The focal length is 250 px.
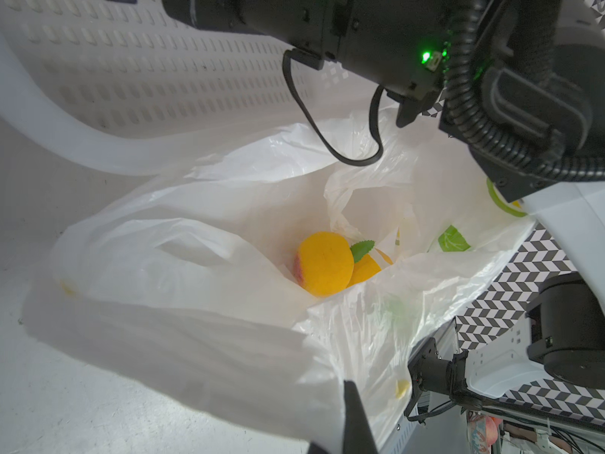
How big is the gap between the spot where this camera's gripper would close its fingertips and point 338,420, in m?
0.03

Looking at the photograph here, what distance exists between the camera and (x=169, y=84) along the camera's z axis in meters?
0.24

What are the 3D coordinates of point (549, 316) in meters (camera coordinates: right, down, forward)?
(0.271, 0.092, 0.252)

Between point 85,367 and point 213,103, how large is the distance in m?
0.23

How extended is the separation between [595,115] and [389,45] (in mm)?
88

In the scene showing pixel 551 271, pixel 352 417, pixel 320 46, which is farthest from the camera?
pixel 551 271

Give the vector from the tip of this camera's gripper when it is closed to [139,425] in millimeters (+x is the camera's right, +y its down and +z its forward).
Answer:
(-130, 84, 101)

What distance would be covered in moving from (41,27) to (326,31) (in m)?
0.19

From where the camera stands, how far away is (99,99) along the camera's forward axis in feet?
0.66

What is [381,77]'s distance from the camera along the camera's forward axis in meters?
0.13

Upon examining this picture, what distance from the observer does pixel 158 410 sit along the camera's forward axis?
20.3 centimetres

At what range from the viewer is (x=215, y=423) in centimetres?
23.1

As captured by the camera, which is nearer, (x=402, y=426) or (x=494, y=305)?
(x=402, y=426)

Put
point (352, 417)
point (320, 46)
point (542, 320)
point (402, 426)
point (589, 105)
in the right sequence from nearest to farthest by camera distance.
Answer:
point (352, 417), point (589, 105), point (320, 46), point (542, 320), point (402, 426)

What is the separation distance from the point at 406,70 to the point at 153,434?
0.940ft

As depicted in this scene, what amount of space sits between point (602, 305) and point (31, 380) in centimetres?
39.1

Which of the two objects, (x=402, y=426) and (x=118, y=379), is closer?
(x=118, y=379)

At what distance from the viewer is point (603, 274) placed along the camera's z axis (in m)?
0.15

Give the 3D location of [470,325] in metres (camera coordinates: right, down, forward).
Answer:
(0.469, 0.259, 0.659)

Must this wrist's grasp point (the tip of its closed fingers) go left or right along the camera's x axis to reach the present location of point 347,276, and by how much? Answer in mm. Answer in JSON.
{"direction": "right", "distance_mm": 43}

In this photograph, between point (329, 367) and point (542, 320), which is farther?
point (542, 320)

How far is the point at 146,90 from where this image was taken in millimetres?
225

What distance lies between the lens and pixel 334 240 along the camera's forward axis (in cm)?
28.6

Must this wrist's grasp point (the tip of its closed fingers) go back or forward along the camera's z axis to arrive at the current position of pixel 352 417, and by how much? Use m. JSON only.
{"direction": "back", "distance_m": 0.025}

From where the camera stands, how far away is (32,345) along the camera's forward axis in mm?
165

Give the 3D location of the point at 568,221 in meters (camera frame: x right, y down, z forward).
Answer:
(0.154, -0.003, 0.134)
